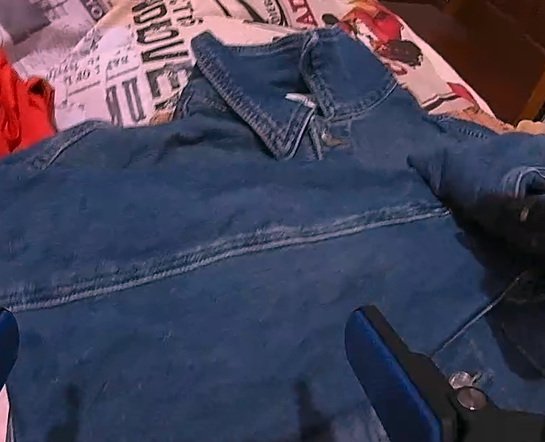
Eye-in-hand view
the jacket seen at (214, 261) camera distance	23 centimetres
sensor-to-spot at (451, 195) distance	31 centimetres
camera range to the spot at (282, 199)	27 centimetres
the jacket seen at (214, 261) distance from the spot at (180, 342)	5 centimetres
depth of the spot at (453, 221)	30 centimetres
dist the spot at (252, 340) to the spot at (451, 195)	20 centimetres
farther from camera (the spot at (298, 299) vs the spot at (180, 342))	the spot at (298, 299)
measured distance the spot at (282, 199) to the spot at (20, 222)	17 centimetres
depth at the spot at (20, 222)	21 centimetres
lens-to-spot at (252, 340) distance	20 centimetres
